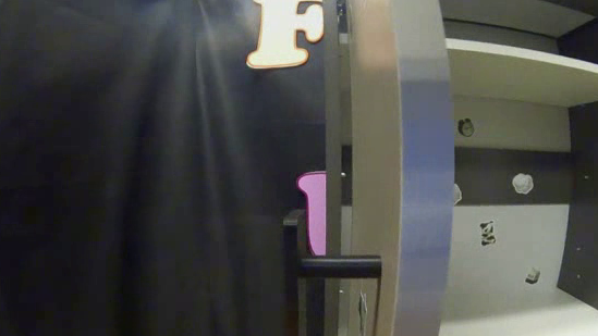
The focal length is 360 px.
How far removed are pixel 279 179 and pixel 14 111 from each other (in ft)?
2.28

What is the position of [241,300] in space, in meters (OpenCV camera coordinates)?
(-0.176, 0.451, 0.968)

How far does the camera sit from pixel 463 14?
20.74 inches

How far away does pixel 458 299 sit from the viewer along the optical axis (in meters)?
0.58

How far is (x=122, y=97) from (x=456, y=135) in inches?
27.67

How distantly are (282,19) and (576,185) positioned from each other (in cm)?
91.2

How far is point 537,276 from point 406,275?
685mm

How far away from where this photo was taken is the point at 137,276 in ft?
2.51

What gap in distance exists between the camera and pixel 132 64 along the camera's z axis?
73.5 centimetres

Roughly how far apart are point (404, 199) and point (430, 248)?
1.8 centimetres

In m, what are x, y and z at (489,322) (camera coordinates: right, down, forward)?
(0.332, 0.293, 0.479)

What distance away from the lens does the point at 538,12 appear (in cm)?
44.6

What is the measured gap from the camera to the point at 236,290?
3.191ft

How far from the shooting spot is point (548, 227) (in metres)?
0.55

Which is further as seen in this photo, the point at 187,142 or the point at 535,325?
the point at 187,142

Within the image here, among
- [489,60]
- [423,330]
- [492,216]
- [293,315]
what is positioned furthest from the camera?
[492,216]

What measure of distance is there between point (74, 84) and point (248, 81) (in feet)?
1.77

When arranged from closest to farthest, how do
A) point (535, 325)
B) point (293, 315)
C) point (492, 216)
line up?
point (293, 315)
point (535, 325)
point (492, 216)

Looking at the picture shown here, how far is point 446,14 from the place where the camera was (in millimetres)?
539

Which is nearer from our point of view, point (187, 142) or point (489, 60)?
point (489, 60)

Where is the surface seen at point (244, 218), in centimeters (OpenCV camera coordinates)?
(-15.6, 16.1, 97.8)

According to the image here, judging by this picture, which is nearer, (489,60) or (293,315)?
(293,315)

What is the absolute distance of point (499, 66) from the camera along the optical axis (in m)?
0.36
